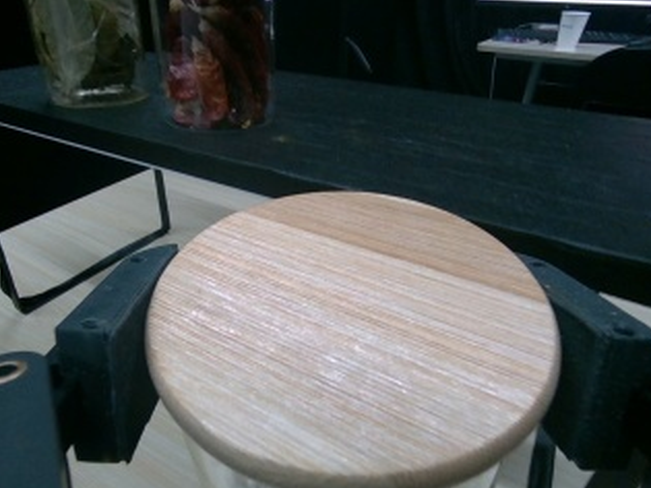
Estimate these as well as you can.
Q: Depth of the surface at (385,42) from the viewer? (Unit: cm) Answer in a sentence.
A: It's 205.2 centimetres away.
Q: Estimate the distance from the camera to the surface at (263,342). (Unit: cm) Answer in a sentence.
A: The surface at (263,342) sits about 5.9 centimetres away.
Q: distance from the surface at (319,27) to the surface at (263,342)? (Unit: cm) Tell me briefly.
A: Estimated: 176.8 centimetres.
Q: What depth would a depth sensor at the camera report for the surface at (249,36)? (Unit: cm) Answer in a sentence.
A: The depth is 22.3 centimetres.
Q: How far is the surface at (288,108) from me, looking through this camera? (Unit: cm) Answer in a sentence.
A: It's 28.6 centimetres away.
